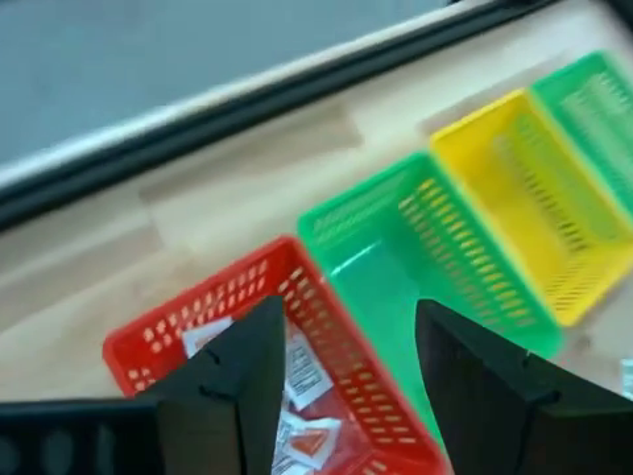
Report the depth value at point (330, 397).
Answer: That's 267mm.
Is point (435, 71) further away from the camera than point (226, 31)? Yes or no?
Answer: No
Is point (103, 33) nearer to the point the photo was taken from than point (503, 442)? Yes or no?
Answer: No
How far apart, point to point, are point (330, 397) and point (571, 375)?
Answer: That's roughly 217mm.
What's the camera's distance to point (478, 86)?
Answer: Around 400mm.
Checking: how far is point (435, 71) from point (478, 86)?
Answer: Around 44mm, point to point.
